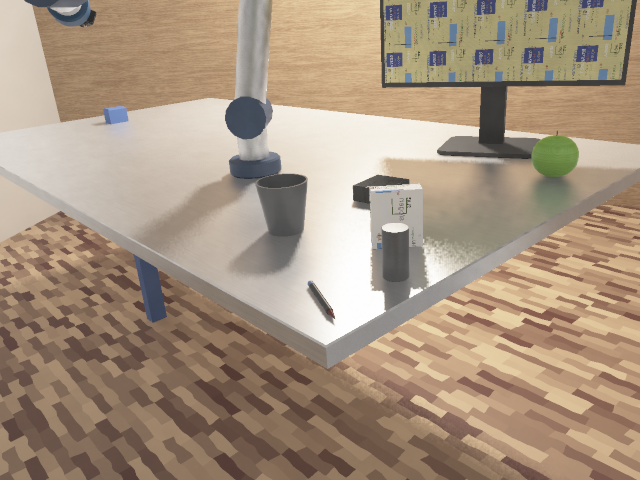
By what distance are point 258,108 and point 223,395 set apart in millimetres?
1077

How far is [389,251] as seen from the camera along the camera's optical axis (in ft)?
2.244

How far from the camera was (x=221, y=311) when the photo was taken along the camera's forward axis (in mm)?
2382

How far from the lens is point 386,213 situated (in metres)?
0.776

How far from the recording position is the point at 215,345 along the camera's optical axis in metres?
2.135

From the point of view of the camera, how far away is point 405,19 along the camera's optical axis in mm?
1274

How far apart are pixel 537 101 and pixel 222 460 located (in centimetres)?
260.3

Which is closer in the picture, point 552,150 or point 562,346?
point 552,150

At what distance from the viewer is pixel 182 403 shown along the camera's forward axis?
1821mm

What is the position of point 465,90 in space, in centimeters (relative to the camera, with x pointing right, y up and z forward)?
(84.5, 86.8, 320.5)

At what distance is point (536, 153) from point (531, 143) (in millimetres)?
258

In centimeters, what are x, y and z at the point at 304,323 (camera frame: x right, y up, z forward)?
(-1.7, -9.4, 61.9)

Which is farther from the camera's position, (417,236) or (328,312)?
(417,236)

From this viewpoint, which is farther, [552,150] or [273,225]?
[552,150]

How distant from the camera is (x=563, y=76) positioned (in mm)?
1179

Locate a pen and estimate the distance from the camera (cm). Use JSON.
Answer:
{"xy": [321, 299], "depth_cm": 65.2}

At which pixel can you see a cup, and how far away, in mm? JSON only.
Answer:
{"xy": [283, 203], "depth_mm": 838}

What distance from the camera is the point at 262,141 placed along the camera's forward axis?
1.196 m

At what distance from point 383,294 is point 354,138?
0.906 meters
